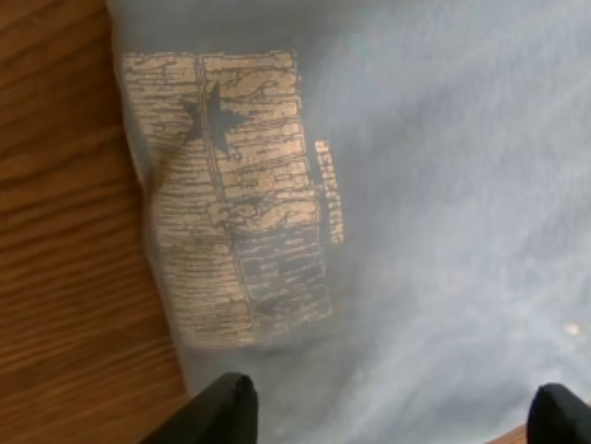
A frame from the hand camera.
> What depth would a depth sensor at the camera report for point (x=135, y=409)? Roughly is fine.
I'd say 263 mm.
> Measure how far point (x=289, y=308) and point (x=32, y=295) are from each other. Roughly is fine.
I'd say 105 mm.
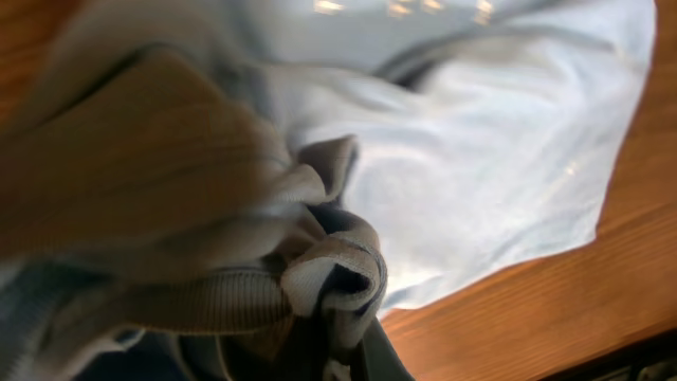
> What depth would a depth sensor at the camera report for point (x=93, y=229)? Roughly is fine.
I'd say 143 mm.
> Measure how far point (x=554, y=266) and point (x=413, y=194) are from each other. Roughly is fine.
I'd say 184 mm.
